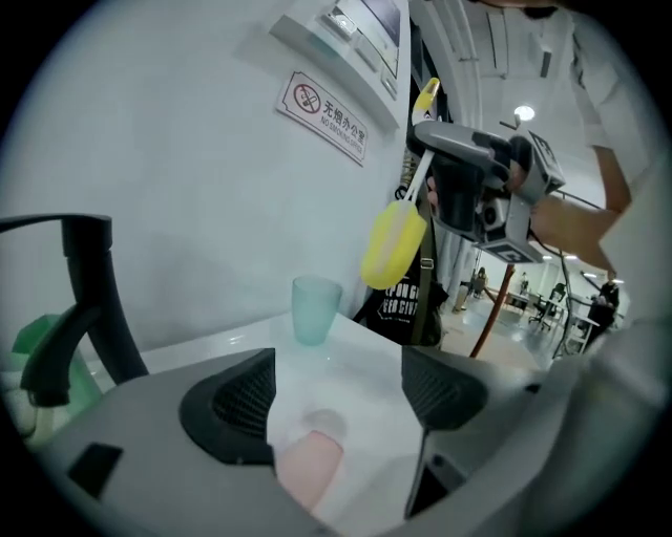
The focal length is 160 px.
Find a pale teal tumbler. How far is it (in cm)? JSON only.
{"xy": [316, 297], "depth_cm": 20.8}
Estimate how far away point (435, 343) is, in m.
0.442
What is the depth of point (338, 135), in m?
0.289
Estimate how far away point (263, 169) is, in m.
0.207
